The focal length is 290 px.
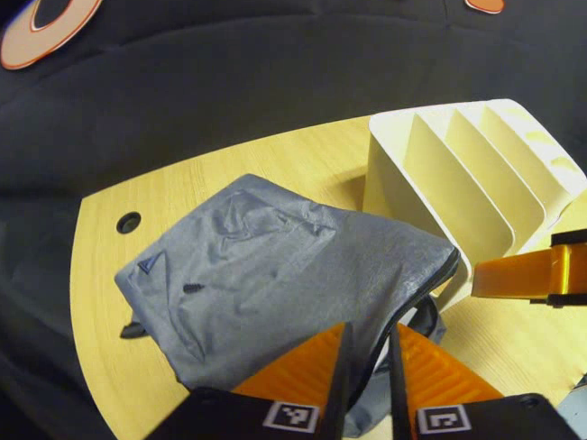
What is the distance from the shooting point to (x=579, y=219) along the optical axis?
1.358 ft

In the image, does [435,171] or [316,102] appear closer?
[435,171]

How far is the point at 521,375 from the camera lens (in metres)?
0.254

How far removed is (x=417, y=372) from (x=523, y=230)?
0.389 metres

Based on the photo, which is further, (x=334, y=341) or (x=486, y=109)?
(x=486, y=109)

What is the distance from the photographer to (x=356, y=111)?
66.7 centimetres

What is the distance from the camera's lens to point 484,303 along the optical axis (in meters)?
0.336

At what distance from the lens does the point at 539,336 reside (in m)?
0.284

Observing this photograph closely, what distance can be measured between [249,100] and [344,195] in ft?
0.960

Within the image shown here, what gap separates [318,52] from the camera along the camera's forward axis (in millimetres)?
477

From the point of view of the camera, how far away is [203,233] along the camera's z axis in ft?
1.416

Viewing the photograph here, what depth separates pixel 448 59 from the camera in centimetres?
56.2

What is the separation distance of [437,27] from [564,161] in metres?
0.451

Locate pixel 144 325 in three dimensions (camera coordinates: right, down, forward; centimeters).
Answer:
(-22.1, 16.4, 34.5)

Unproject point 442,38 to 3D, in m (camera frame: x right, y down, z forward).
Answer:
(0.321, -0.507, 0.495)

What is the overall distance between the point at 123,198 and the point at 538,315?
83.2 cm

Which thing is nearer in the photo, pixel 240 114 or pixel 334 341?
pixel 334 341

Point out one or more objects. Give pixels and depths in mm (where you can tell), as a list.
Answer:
- cream bookshelf [470,173]
- grey schoolbag [280,273]
- wooden table [534,336]: 287 mm
